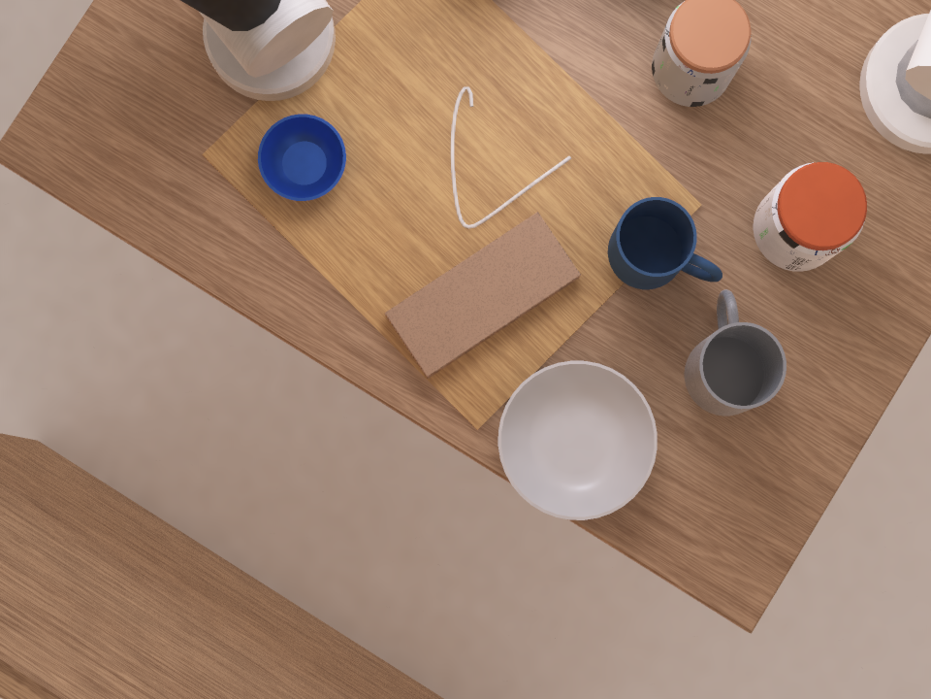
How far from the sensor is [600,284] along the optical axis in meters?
1.670

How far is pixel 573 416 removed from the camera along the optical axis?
5.434 ft

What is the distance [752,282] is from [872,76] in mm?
231

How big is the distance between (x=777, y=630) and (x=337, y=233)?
115.2cm

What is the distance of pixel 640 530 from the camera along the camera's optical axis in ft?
5.412

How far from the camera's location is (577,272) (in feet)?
5.412

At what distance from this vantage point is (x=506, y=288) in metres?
1.648

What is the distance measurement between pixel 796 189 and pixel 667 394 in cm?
24.2

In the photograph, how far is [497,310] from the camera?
1645 mm

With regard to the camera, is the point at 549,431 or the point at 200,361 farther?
the point at 200,361

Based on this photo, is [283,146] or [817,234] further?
[283,146]

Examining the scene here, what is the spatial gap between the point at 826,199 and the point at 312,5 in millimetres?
497

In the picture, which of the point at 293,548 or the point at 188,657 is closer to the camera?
the point at 188,657

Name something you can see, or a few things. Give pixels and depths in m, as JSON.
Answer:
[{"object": "jar", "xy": [810, 216], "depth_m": 1.553}]

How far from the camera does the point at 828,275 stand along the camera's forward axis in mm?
1676

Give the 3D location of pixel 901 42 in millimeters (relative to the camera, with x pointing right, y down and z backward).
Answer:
(425, -300, -1664)

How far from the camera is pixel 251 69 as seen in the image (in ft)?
5.074

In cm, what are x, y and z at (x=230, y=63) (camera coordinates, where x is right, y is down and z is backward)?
(-22.8, -27.7, -165.5)
